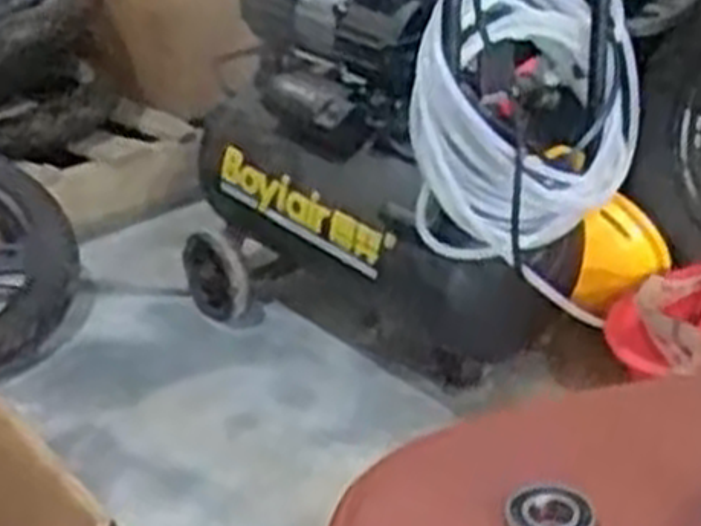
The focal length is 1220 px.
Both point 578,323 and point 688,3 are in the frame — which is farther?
point 688,3

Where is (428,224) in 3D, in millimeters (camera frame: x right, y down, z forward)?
(73, -36, 1131)

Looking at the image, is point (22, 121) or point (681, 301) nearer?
point (681, 301)

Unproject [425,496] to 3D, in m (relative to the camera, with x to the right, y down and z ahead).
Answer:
(0.029, 0.088, 0.467)

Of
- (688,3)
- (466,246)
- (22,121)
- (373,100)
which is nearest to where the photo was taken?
(466,246)

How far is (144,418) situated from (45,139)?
1.493 feet

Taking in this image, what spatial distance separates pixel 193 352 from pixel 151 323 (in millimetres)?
71

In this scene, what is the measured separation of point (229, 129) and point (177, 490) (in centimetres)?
44.3

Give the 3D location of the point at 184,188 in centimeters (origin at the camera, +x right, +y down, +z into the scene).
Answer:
(-21.9, -9.9, 165.2)

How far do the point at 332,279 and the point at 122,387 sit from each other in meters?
0.27

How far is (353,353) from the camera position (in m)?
1.40

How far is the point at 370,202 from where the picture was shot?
124.7 cm

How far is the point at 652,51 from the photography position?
138.9 cm

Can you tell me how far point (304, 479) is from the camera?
1.22 meters

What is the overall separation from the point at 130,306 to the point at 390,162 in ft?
1.33

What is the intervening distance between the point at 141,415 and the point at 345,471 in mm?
247

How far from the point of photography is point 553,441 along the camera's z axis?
1.643 feet

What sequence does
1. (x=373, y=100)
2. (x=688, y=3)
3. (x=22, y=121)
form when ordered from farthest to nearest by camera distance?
(x=22, y=121) > (x=688, y=3) > (x=373, y=100)

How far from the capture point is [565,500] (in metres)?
0.46

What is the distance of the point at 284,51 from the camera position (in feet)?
4.46

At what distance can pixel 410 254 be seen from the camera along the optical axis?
1.17m

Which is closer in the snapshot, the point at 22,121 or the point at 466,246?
the point at 466,246

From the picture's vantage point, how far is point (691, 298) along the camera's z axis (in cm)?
130.2
